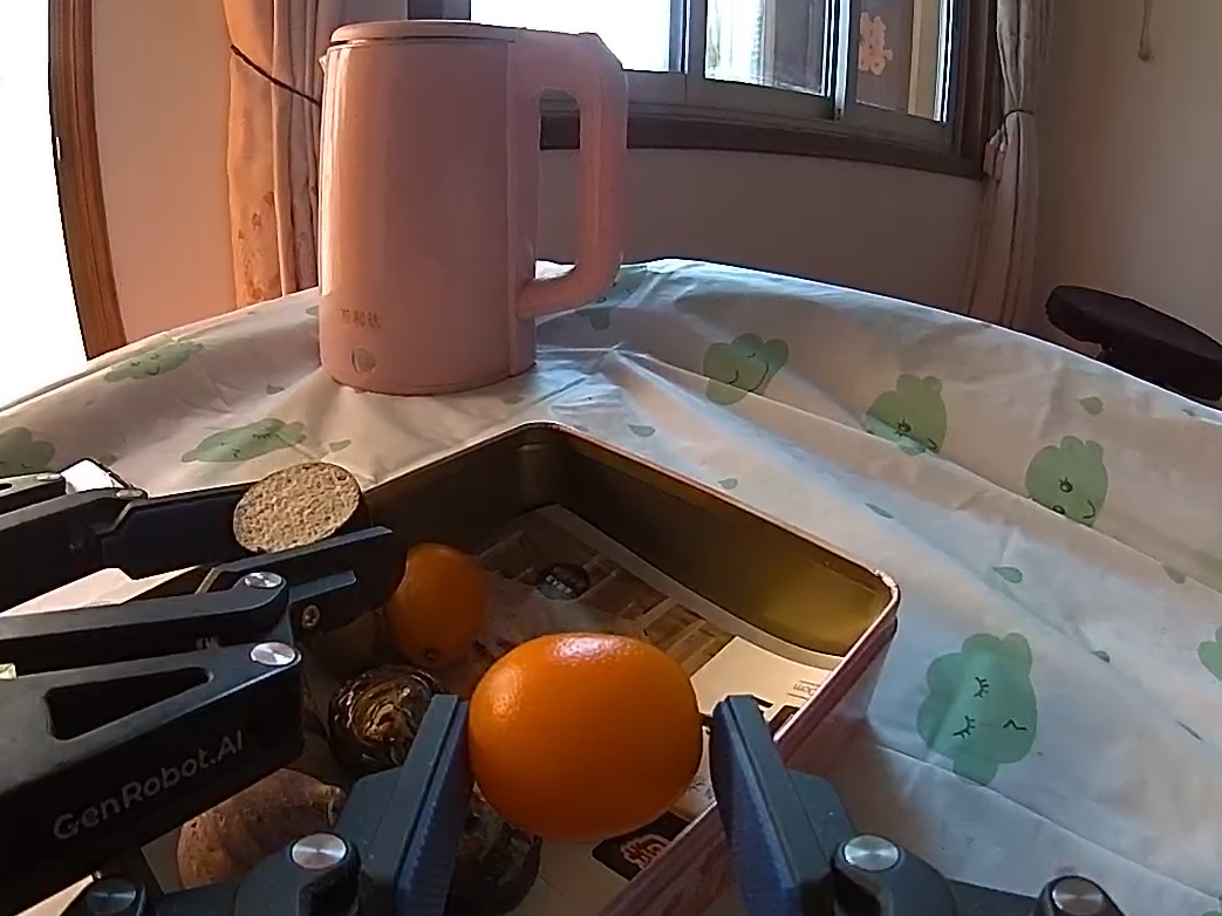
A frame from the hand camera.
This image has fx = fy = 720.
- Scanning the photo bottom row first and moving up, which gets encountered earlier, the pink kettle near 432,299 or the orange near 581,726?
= the orange
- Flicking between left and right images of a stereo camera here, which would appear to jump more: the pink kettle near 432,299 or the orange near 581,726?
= the orange
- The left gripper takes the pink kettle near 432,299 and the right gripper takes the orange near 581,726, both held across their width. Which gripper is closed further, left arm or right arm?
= right arm
